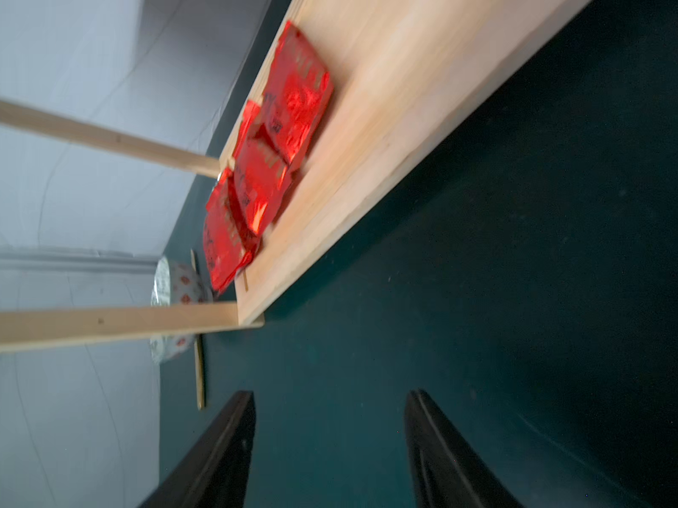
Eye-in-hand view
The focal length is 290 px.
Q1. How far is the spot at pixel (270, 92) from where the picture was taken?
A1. 185 mm.

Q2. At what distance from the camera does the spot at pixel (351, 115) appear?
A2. 163 mm.

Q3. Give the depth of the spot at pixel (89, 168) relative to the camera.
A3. 421 mm.

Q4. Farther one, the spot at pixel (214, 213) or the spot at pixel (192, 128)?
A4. The spot at pixel (192, 128).

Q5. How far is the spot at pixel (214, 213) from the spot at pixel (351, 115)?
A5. 137 mm.

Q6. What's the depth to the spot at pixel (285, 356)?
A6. 221 mm.

